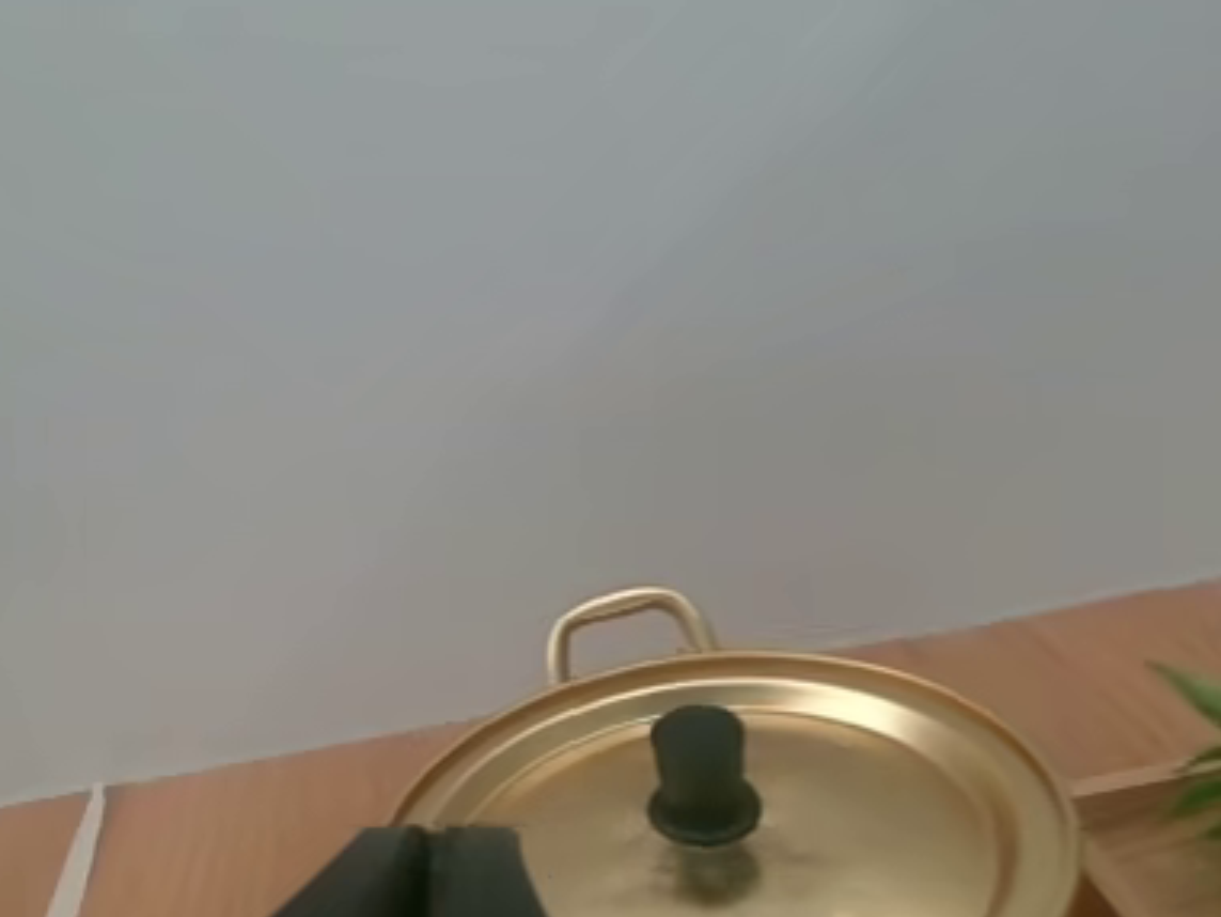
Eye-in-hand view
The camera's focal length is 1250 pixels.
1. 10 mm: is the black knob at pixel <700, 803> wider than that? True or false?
True.
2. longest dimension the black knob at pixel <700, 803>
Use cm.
I'd guess 3.3 cm.
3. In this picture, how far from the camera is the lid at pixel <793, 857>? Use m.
Somewhere near 0.287 m.
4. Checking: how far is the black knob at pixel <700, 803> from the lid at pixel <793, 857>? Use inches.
That's roughly 1.0 in.
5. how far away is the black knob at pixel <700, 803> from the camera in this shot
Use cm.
The camera is 29.5 cm from the black knob at pixel <700, 803>.
